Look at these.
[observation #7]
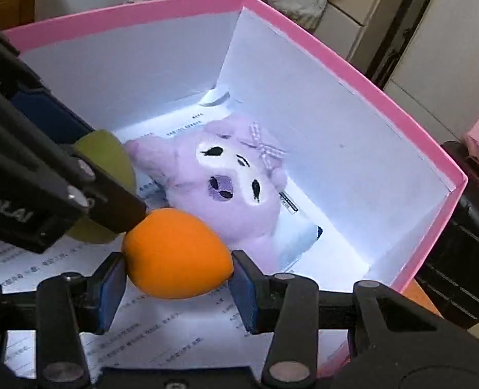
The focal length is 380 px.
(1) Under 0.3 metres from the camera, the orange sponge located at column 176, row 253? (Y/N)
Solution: Y
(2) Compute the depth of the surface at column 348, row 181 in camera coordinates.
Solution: 0.267 metres
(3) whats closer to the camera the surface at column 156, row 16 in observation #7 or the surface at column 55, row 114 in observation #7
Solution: The surface at column 55, row 114 in observation #7
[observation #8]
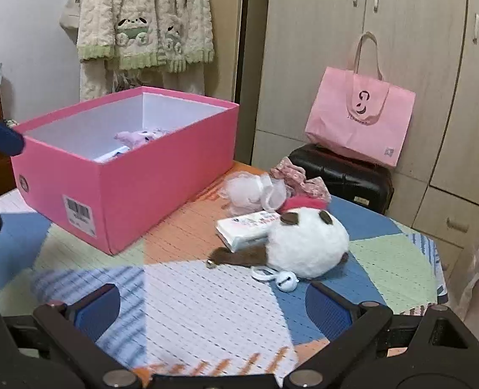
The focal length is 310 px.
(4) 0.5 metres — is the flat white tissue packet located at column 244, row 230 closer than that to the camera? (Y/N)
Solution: Y
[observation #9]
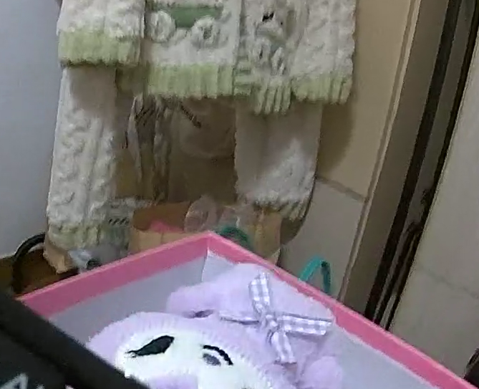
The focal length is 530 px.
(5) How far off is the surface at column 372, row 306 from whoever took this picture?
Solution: 1.068 metres
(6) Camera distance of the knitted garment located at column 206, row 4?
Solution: 0.833 metres
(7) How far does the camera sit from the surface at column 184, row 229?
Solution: 1.157 metres
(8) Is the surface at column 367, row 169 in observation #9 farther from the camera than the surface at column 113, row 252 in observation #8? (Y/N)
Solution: Y
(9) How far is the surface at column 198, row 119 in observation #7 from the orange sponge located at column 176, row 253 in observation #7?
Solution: 0.202 metres
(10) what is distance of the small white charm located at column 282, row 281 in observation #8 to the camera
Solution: 0.301 metres
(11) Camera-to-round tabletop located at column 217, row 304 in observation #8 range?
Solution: 0.280 metres
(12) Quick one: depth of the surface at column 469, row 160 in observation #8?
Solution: 0.900 metres
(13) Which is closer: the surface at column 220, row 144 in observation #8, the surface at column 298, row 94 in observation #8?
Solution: The surface at column 220, row 144 in observation #8
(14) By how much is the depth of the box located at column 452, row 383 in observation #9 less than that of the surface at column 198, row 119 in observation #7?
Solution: 0.079 metres
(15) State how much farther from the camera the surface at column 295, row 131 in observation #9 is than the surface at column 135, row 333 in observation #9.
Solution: 0.992 metres
